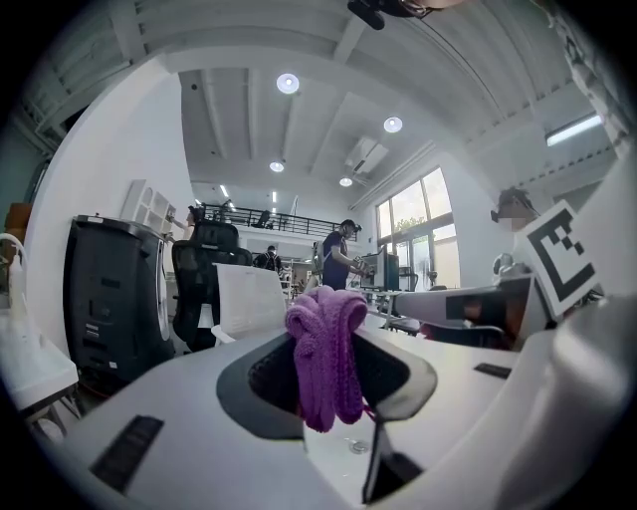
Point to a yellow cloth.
I don't see the yellow cloth anywhere in the frame.
whats closer to the camera the spot at pixel (279, 147) or the spot at pixel (393, 144)
Answer in a sentence.
Comparing how far the spot at pixel (279, 147) and the spot at pixel (393, 144) are from the camera, the nearer is the spot at pixel (393, 144).
Give the pixel coordinates of a soft purple bunched-up cloth.
(325, 344)
